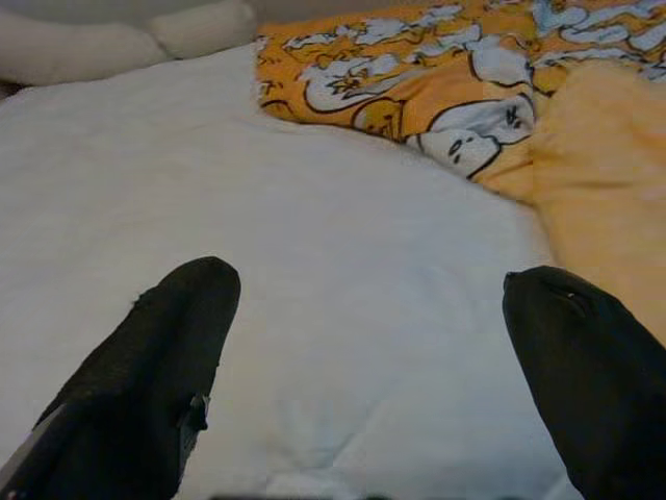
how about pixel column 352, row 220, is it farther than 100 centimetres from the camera no
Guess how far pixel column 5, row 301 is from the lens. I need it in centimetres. 45 centimetres from the camera.
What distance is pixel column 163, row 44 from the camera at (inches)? 44 inches or so.
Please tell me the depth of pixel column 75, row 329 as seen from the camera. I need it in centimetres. Pixel column 75, row 329 sits about 40 centimetres away.
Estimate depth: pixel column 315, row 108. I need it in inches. I'd say 25 inches.
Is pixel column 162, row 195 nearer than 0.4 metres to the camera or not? no
